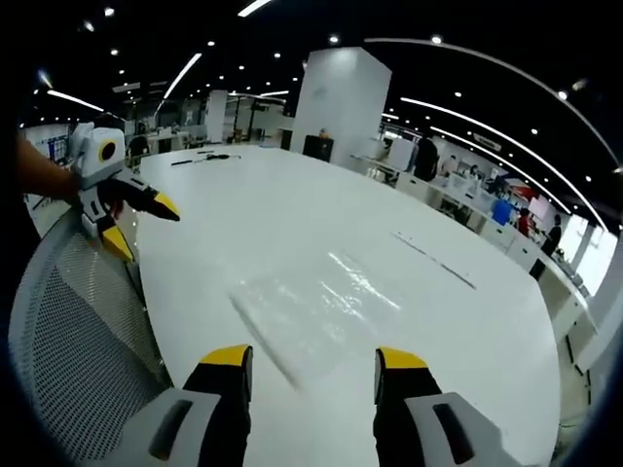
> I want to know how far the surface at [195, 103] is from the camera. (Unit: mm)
4212 mm
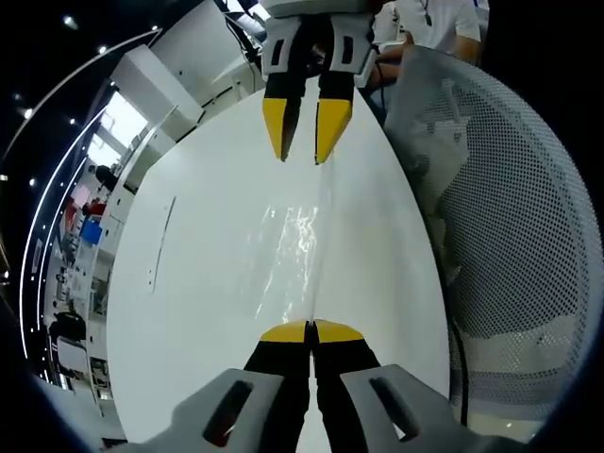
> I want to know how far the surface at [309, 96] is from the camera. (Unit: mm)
458 mm
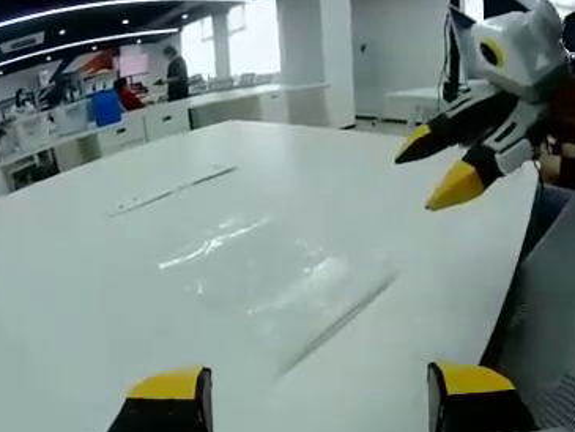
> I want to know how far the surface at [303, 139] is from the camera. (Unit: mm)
953 mm
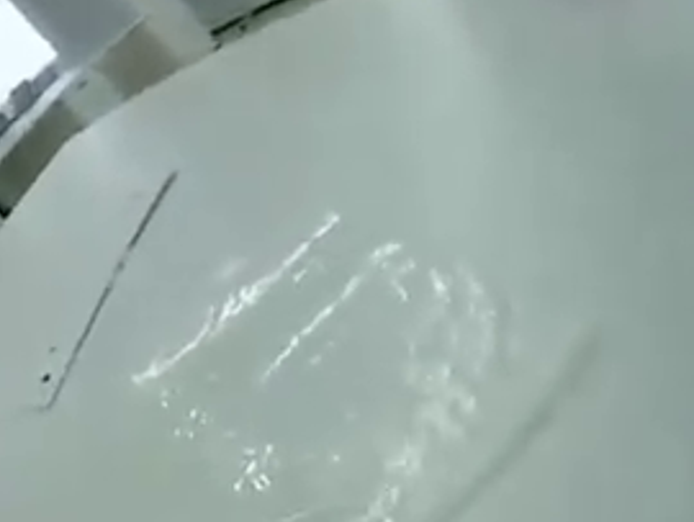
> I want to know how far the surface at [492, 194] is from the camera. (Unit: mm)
308 mm
